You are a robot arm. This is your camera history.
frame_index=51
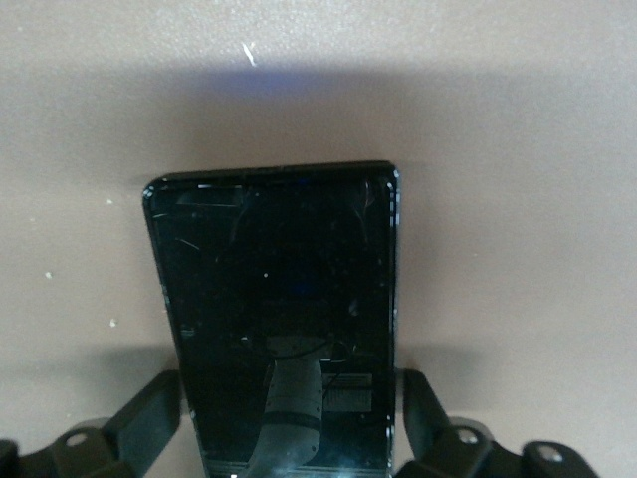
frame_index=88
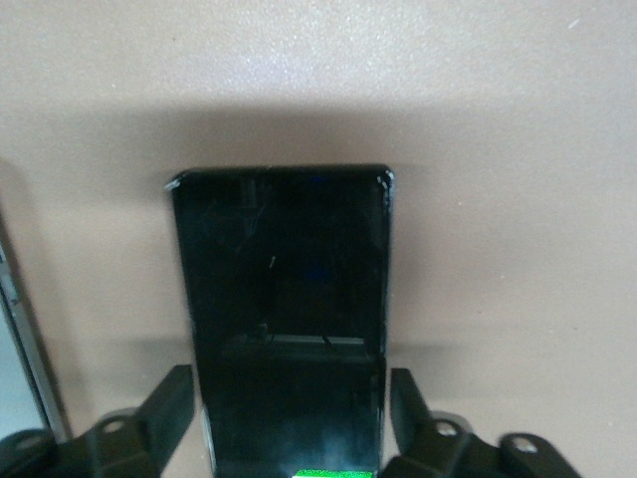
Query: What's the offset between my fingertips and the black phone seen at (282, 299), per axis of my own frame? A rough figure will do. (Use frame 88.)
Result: Left: 0 inches, up: 2 inches, back: 1 inch.
